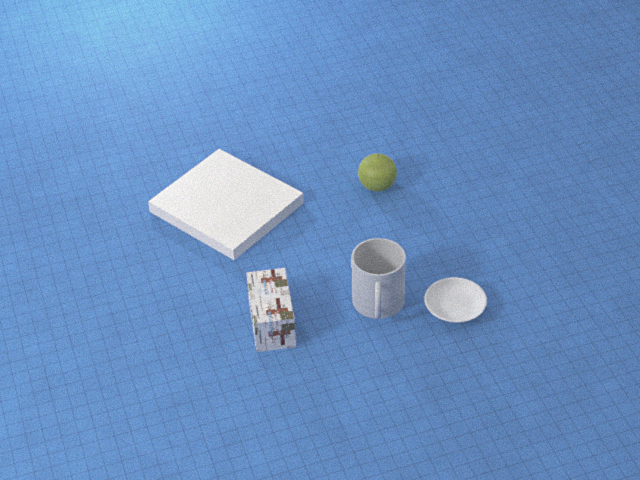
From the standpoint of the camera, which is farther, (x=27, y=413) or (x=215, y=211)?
(x=215, y=211)

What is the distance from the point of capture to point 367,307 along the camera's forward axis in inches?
89.66

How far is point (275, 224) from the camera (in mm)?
2462

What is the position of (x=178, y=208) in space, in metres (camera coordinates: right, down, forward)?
(-0.260, -0.058, 2.470)

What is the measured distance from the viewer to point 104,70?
2.836 m

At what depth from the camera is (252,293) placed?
2242mm

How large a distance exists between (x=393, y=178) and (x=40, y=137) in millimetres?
721

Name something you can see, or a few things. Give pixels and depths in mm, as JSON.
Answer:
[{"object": "bowl", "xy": [455, 300], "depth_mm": 2310}]

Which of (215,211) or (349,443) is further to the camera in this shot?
(215,211)

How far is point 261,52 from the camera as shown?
2867 millimetres

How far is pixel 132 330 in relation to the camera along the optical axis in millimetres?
2285

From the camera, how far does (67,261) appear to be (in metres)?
2.414

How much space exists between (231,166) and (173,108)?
256 millimetres

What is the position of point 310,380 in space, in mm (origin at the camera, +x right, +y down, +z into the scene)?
(-15, 229, 2193)

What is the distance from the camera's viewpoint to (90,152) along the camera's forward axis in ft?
8.653

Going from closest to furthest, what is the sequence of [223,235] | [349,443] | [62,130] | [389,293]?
[349,443]
[389,293]
[223,235]
[62,130]

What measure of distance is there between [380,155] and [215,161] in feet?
1.043

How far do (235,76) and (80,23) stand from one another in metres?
0.410
